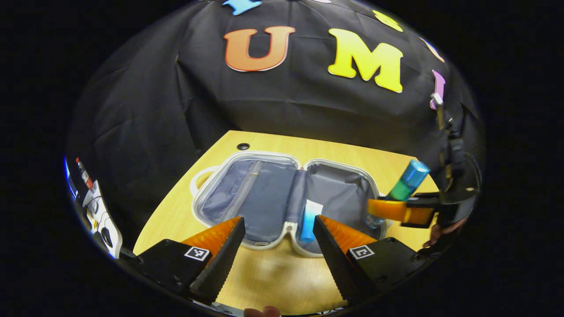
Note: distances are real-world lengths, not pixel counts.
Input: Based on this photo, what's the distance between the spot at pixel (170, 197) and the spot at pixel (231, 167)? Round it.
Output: 9 inches
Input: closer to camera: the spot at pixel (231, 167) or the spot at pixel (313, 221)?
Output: the spot at pixel (313, 221)
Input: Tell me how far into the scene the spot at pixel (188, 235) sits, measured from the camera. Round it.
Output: 9 inches
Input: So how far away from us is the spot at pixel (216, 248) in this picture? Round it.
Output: 3 inches
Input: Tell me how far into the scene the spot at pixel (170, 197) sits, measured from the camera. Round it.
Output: 12 inches
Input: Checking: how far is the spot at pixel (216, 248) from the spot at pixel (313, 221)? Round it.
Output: 9 inches
